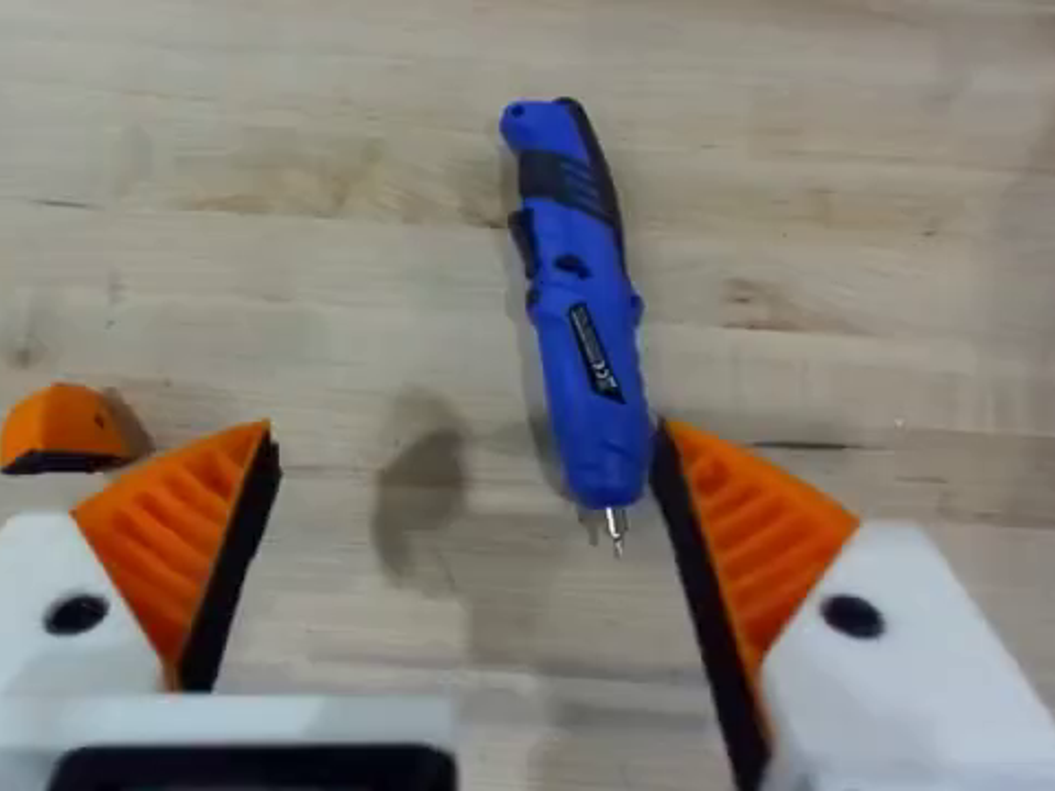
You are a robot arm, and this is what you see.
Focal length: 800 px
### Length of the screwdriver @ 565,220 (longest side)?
I'd say 201 mm.

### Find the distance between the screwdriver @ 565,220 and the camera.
That's 388 mm.

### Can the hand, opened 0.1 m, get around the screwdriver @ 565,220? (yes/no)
Yes

